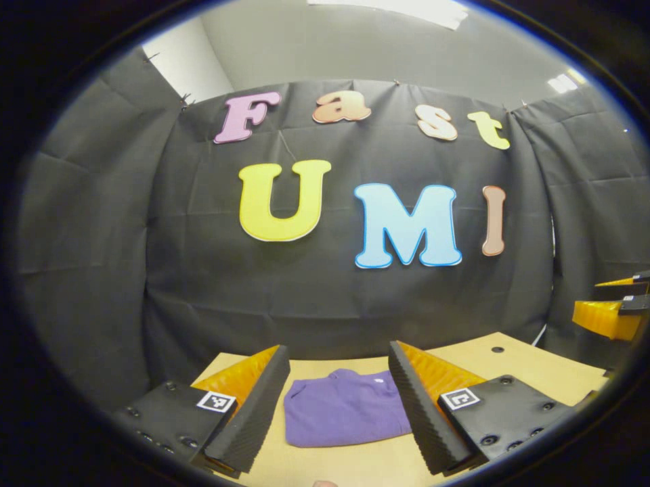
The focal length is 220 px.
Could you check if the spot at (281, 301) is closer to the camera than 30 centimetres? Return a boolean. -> false
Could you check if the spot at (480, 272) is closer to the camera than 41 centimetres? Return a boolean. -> false
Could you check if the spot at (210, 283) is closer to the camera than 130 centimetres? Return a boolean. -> true
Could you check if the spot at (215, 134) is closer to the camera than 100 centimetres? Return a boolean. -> true
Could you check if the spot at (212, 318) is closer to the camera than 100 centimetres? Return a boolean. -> true
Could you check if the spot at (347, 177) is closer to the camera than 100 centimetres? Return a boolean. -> true
